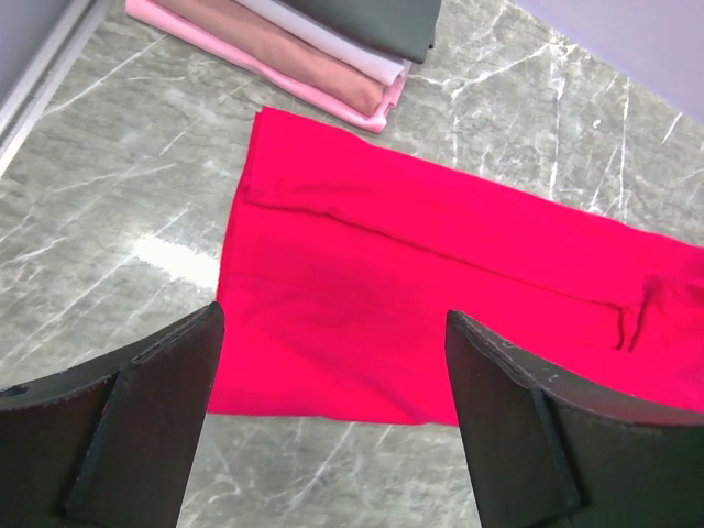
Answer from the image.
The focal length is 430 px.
end effector approach offset of the crimson cloth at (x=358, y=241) (m) ... 0.19
the crimson cloth offset left or right of the gripper (m; use signs: + is right) ... +0.01
